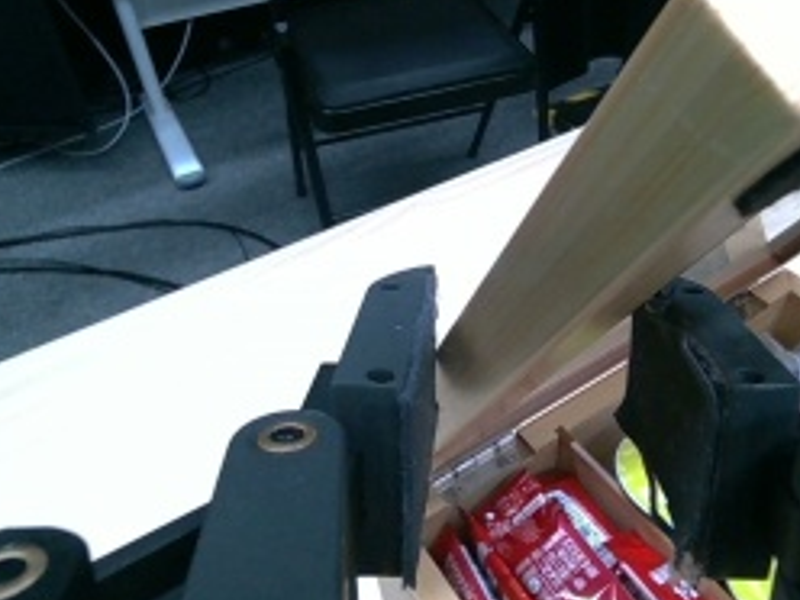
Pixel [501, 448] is 7.4 cm above the table.
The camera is 29.0 cm above the table.
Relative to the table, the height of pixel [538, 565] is 7.3 cm.
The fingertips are 20.9 cm off the table.
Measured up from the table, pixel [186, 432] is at 0.0 cm.
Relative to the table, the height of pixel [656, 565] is 7.4 cm.
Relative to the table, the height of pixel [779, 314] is 6.1 cm.
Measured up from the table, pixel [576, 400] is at 7.5 cm.
